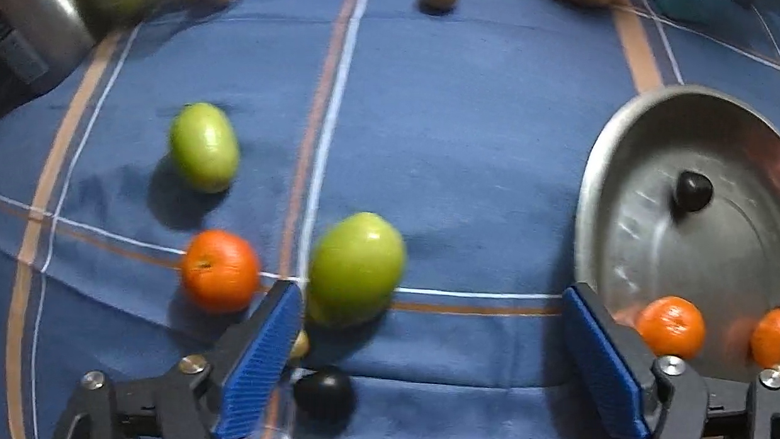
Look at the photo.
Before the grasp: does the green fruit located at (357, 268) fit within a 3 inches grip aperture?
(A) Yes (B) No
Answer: (A) Yes
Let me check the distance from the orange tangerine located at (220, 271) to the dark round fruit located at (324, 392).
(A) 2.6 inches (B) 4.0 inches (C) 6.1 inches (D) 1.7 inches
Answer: (A) 2.6 inches
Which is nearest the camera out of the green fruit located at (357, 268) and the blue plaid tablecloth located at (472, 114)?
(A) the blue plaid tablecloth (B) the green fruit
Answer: (B) the green fruit
